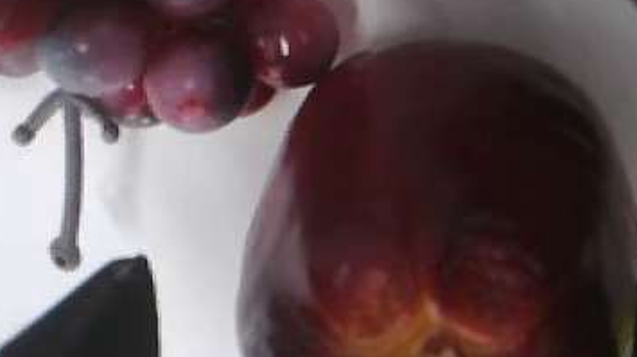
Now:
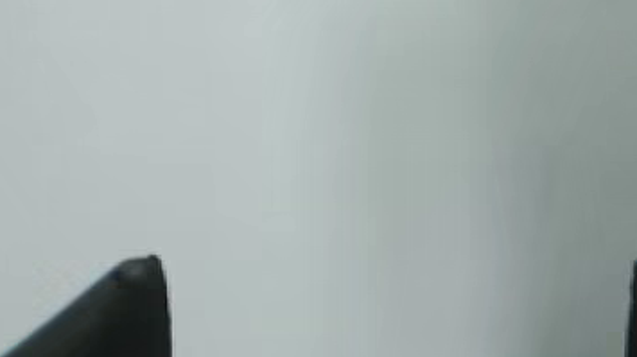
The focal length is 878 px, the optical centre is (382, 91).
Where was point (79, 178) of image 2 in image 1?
out of view
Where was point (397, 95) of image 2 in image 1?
out of view
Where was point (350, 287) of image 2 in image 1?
out of view
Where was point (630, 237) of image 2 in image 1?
out of view
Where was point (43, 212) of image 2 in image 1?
out of view
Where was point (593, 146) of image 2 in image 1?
out of view
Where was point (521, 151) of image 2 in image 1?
out of view
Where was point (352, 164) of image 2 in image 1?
out of view
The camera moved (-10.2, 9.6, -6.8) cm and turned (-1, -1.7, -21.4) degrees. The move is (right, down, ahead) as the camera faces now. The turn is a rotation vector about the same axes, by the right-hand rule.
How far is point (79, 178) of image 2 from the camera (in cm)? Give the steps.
Same point in image 1: out of view, so can't triangulate
Depth by eye ≈ 31.1 cm
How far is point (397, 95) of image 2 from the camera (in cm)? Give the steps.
Same point in image 1: out of view, so can't triangulate
Depth by eye ≈ 28.9 cm
